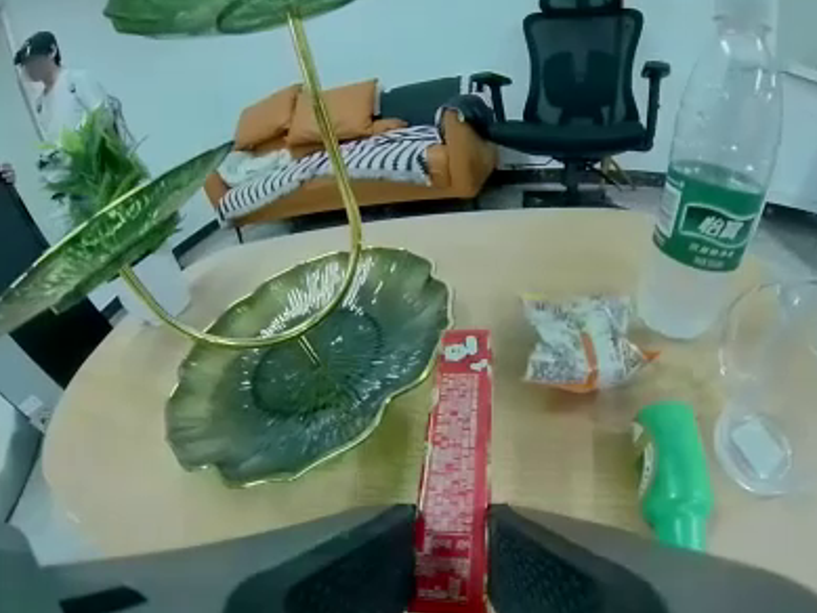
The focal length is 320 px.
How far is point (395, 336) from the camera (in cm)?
25.0
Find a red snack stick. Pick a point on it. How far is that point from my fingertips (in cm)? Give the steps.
Where the fingertips would meet: at (435, 503), depth ~ 10.7 cm
Red snack stick: at (454, 448), depth ~ 11.9 cm
Forward = object depth - fingertip depth = 11.9 - 10.7 = 1.2 cm
Right of the fingertips ~ 0.7 cm
Down from the fingertips ~ -1.7 cm
Straight-line distance = sqrt(forward**2 + right**2 + down**2) = sqrt(1.2**2 + 0.7**2 + (-1.7)**2) = 2.2 cm
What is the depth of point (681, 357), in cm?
20.8
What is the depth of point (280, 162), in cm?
165.9
